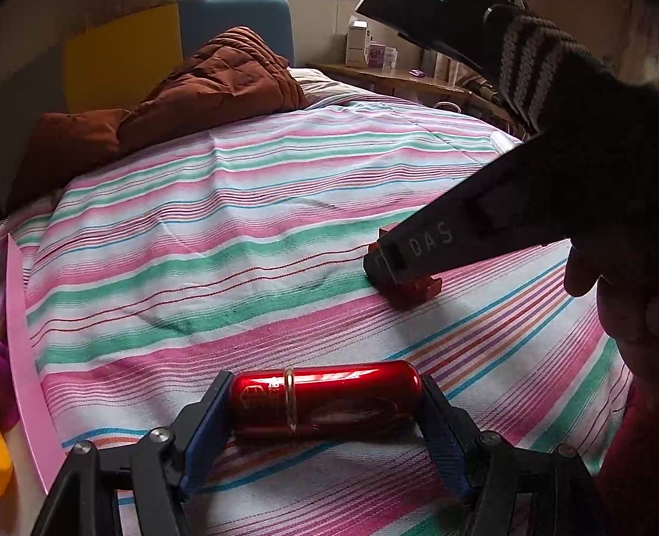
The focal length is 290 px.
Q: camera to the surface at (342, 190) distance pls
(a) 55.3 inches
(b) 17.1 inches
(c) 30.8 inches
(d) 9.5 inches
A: d
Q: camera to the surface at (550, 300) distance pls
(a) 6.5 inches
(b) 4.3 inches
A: a
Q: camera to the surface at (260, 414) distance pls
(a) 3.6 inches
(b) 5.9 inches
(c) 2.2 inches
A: a
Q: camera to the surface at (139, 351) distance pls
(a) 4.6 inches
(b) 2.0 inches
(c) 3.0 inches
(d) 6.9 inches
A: a
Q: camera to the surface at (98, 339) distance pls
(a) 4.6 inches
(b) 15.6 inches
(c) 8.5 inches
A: a
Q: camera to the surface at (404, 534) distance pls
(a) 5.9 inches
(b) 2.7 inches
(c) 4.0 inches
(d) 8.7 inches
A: b
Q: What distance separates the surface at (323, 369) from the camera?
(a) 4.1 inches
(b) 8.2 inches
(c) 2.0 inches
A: a
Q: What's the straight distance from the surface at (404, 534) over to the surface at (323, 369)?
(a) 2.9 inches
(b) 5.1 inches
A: a
